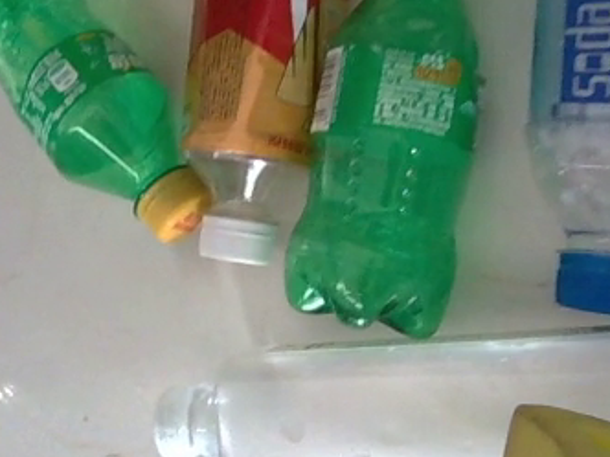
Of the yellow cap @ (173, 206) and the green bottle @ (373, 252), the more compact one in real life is the yellow cap.
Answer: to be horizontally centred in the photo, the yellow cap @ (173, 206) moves right.
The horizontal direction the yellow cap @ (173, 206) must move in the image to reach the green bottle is right.
